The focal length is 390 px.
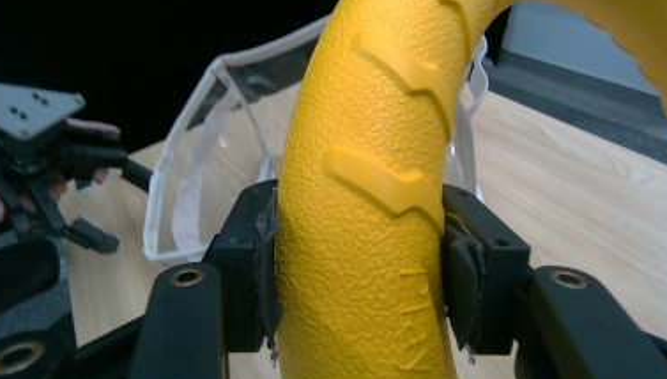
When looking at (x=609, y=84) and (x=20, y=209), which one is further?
(x=609, y=84)

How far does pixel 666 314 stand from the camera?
1.010 feet

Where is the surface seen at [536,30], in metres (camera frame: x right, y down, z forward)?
(0.877, -0.684, 1.677)

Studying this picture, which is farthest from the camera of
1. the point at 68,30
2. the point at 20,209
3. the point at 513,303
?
the point at 68,30

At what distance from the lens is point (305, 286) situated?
3.06 inches

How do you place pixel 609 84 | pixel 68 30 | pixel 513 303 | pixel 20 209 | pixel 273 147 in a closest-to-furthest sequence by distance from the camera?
pixel 513 303, pixel 20 209, pixel 273 147, pixel 68 30, pixel 609 84

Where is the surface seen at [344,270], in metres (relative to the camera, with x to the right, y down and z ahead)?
(0.002, 0.016, 0.075)

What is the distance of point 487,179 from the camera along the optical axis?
0.439 meters

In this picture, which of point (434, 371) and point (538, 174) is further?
point (538, 174)

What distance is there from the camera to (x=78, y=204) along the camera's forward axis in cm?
49.6

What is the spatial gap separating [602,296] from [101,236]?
34.2 cm

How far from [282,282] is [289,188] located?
20 mm

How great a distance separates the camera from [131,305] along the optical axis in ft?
1.214

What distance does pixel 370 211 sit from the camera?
0.248ft

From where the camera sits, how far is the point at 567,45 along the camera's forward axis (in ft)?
5.350

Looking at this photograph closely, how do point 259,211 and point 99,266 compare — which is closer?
point 259,211

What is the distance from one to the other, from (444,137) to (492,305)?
36 millimetres

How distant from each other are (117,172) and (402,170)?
22.20 inches

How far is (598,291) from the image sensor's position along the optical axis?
6.5 centimetres

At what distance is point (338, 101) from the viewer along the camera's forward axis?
0.080m

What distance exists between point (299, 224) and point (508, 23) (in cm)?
199.0

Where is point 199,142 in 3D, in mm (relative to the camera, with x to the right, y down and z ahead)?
(-136, -47, 385)

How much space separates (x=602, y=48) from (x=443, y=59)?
1.869m
